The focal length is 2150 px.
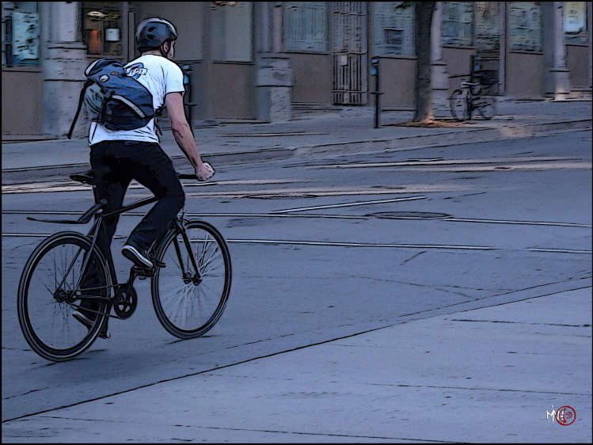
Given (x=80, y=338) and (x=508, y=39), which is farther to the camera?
(x=508, y=39)

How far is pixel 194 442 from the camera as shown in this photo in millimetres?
8817

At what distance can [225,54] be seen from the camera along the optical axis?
163ft

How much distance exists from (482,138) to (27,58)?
914 centimetres

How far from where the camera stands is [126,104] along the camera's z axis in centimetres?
1205

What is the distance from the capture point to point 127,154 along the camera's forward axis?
12.2 meters

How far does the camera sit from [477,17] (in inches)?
2311

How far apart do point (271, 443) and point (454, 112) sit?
41.2 metres

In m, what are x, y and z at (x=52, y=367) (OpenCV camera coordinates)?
(-1.33, 0.79, 11.73)

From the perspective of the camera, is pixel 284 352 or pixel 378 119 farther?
pixel 378 119

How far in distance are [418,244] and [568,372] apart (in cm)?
840

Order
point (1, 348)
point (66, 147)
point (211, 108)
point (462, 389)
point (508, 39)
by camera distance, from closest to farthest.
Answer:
1. point (462, 389)
2. point (1, 348)
3. point (66, 147)
4. point (211, 108)
5. point (508, 39)

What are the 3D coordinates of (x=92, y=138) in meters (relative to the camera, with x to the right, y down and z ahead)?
(-1.17, -0.48, 12.36)

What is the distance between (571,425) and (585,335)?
364 centimetres

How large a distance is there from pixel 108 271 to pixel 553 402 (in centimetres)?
334

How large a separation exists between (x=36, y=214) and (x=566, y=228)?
596cm

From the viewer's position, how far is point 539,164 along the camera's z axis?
3250cm

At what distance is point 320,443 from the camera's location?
8.78m

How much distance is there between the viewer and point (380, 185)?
28079mm

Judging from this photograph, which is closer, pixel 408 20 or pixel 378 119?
pixel 378 119

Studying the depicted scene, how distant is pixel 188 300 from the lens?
13.2 meters

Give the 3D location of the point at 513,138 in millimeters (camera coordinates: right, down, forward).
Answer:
(4338, -1686, 43081)

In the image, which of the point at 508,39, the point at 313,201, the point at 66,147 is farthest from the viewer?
the point at 508,39
